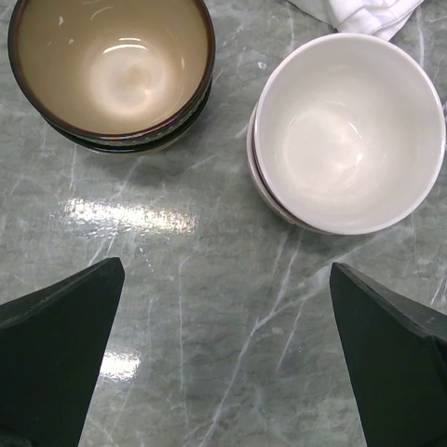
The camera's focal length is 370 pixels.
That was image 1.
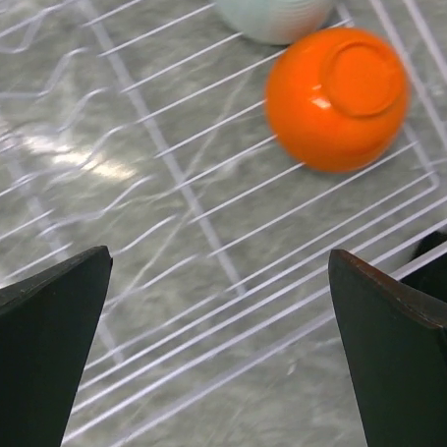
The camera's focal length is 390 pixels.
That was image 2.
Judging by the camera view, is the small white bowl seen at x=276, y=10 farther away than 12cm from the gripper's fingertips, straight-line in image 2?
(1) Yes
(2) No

(1)

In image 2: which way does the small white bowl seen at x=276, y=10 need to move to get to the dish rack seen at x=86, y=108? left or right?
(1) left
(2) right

(1)

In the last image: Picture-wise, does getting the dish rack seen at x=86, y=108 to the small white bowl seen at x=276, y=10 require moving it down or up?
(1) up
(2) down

(1)

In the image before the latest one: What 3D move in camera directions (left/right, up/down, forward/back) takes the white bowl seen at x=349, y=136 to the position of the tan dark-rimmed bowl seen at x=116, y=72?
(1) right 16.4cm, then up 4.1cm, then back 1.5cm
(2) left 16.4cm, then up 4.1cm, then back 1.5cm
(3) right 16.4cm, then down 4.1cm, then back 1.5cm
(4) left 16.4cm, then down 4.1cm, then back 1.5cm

(2)

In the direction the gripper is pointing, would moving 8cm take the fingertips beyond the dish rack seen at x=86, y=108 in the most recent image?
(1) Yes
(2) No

(2)

